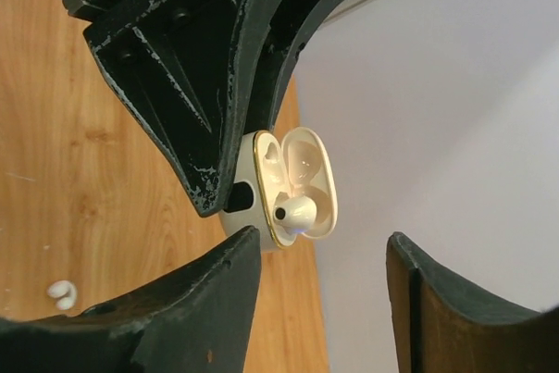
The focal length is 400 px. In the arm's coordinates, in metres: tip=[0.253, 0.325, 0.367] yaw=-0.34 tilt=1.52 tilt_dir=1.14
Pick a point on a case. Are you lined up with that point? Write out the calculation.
Case: pixel (261, 196)
Where the gripper would land, going straight down: left of the image
Error right in the image ≈ -0.010 m, after correcting for the viewing angle (in raw pixels, the point is right of the landing spot)
Error up in the image ≈ 0.021 m
Image right, in the arm's axes = (cos(yaw), sin(yaw)) = (cos(-0.34), sin(-0.34)) = (0.943, -0.333)
Image up, in the arm's axes = (-sin(yaw), cos(yaw)) = (0.333, 0.943)
Move = error right × image right + error up × image up = -0.010 × (0.943, -0.333) + 0.021 × (0.333, 0.943) = (-0.002, 0.023) m
New position = tip + move = (0.253, 0.325) + (-0.002, 0.023) = (0.251, 0.348) m
Length of the move = √((-0.002)² + 0.023²) = 0.023 m
Lined up (within 0.02 m)? 0.023 ≥ 0.02, so no
